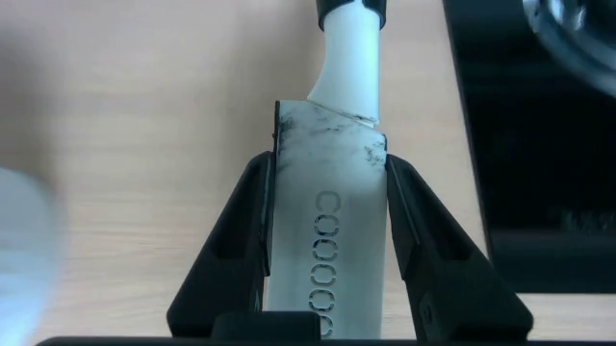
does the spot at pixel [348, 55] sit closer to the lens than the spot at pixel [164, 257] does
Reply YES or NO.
YES
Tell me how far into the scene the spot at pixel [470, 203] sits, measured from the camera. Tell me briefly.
Depth: 25.4 cm.
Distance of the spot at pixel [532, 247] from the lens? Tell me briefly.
Estimated at 25.2 cm.
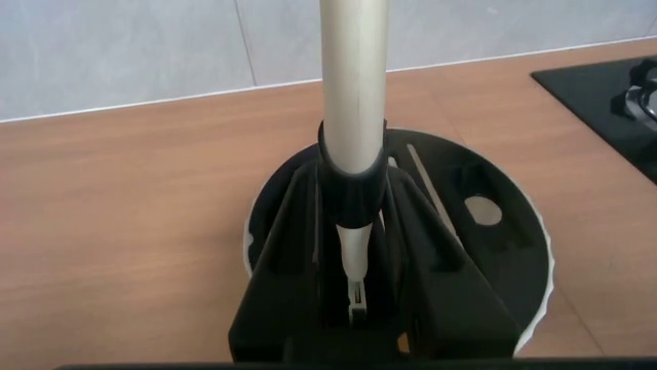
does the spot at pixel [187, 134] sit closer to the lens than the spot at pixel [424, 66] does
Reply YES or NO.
YES
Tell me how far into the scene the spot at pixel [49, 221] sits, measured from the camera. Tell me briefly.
Depth: 42.5 cm.
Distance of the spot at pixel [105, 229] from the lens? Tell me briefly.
Estimated at 41.3 cm.
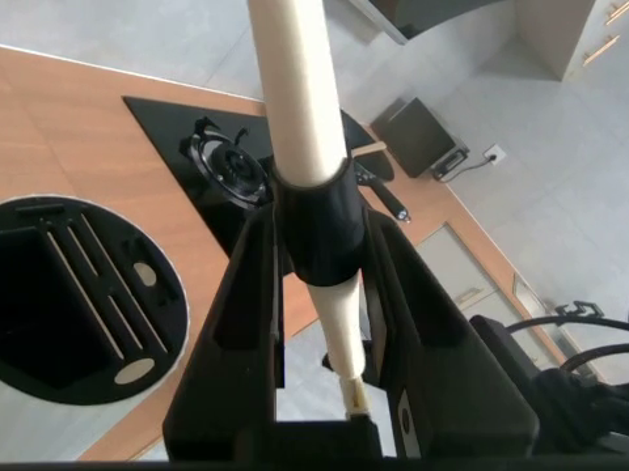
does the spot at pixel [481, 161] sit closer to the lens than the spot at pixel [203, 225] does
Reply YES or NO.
NO
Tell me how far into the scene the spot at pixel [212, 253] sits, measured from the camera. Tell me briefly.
Depth: 67.3 cm.
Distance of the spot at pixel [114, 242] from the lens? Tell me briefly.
Estimated at 27.1 cm.
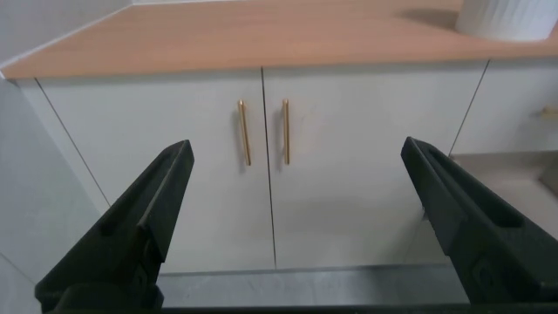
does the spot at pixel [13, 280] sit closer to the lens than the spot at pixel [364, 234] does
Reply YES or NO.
YES
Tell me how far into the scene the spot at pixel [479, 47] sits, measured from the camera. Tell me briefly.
Depth: 49.6 cm.
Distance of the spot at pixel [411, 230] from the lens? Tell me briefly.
Estimated at 81.7 cm.
